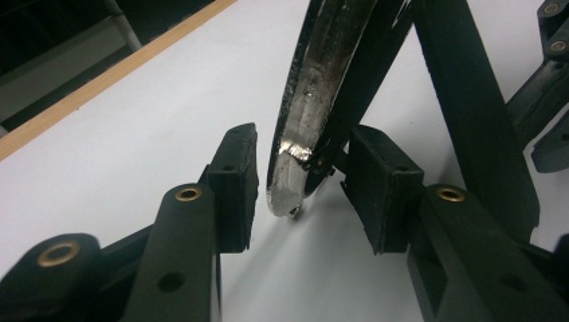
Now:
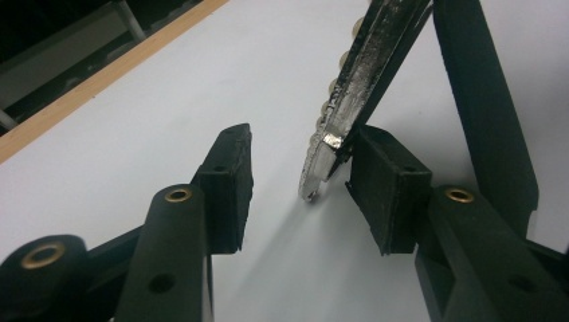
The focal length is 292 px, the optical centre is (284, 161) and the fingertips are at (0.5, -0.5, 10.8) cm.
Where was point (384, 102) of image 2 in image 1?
[373, 110]
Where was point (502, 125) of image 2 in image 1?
[495, 132]
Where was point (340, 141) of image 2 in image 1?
[307, 153]
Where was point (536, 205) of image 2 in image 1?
[537, 222]
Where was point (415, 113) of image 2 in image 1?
[406, 122]
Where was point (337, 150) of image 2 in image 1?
[304, 164]
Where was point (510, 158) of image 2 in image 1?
[506, 170]
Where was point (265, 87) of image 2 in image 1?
[251, 98]
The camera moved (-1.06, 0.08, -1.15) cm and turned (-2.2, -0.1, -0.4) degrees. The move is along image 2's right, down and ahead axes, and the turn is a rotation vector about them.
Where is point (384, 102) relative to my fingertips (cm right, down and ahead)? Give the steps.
Same point in image 1: (373, 110)
Lens distortion: small
With the camera's turn undone = (373, 110) rotated by (2.2, 0.1, 0.4) degrees = (375, 99)
Parallax in x = 375 - 384 = -9 px, too small to triangulate
Estimated depth ≈ 23.4 cm
Right of the camera = (x - centre x) * depth / focal length = (384 - 284) * 23.4 / 292 = 8.0 cm
Down from the camera = (y - centre y) * depth / focal length = (102 - 161) * 23.4 / 292 = -4.7 cm
Offset = (right, down, depth) - fingertips = (8.0, -4.7, 23.4) - (0.5, -0.5, 10.8) = (7.5, -4.2, 12.6) cm
If I closed now, would that point be between the fingertips? no
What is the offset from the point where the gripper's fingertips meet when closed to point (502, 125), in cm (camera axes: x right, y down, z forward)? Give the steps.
Same point in image 1: (495, 132)
Lens distortion: small
With the camera's turn undone = (495, 132) rotated by (2.2, 0.1, 0.4) degrees = (497, 122)
Parallax in x = 497 - 502 = -5 px, too small to triangulate
Estimated depth ≈ 11.7 cm
Right of the camera = (x - centre x) * depth / focal length = (502 - 284) * 11.7 / 292 = 8.7 cm
Down from the camera = (y - centre y) * depth / focal length = (125 - 161) * 11.7 / 292 = -1.4 cm
Offset = (right, down, depth) - fingertips = (8.7, -1.4, 11.7) - (0.5, -0.5, 10.8) = (8.2, -0.9, 0.9) cm
If I closed now, would that point be between the fingertips? no
